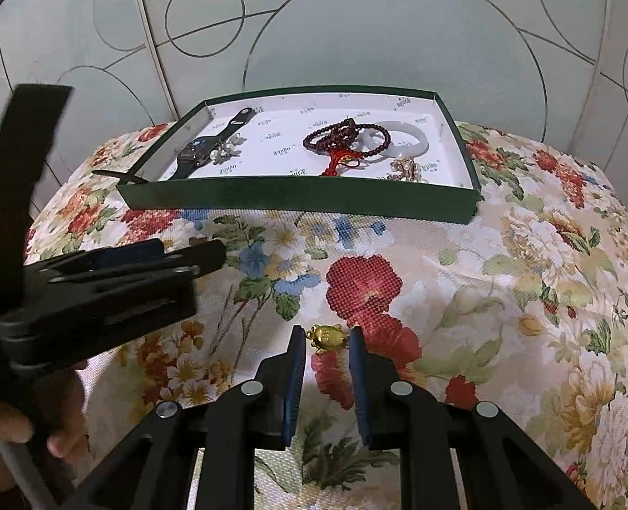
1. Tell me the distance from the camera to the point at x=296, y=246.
7.8 inches
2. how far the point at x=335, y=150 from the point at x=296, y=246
4.3 inches
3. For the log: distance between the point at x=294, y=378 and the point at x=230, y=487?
1.8 inches
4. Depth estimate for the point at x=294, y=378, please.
3.4 inches
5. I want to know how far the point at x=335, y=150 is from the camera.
9.8 inches
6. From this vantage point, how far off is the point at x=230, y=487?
1.6 inches
